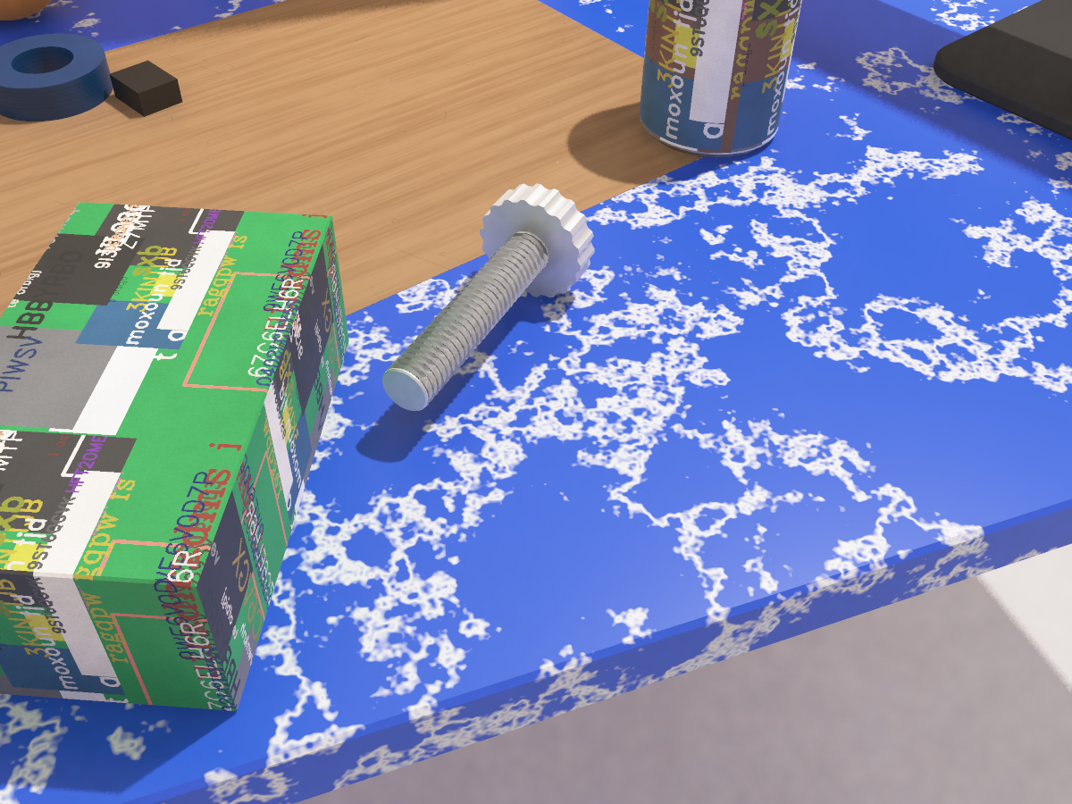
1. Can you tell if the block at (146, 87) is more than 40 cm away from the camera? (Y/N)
Y
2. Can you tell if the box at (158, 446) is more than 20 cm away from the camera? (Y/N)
Y
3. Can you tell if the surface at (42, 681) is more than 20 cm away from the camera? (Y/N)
Y
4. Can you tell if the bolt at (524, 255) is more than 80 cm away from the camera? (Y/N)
N
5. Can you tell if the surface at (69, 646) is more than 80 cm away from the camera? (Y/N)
N
